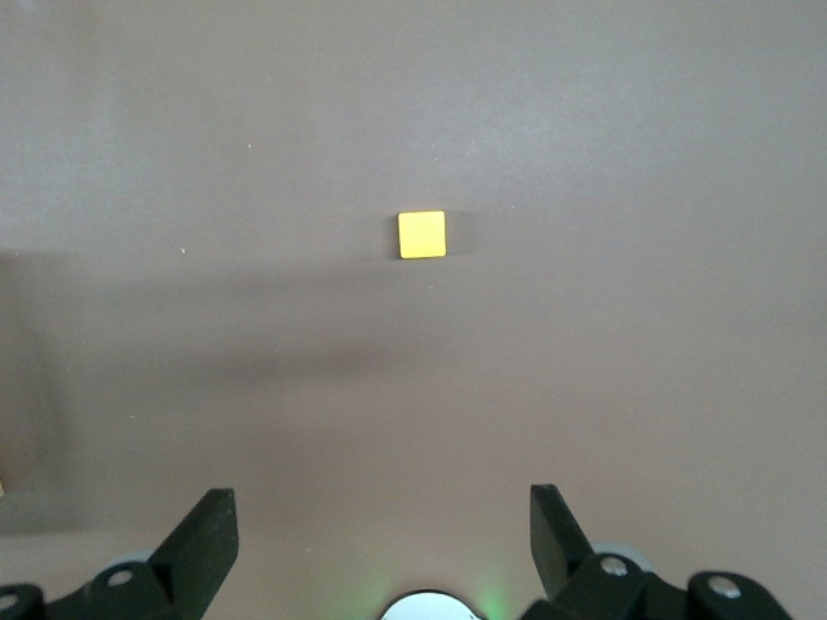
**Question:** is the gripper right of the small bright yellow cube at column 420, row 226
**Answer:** No

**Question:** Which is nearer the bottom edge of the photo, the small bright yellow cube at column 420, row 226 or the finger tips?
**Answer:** The finger tips

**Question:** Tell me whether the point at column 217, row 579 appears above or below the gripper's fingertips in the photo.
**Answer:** Below

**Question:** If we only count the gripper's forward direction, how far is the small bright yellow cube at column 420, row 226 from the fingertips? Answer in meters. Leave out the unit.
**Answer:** 0.416

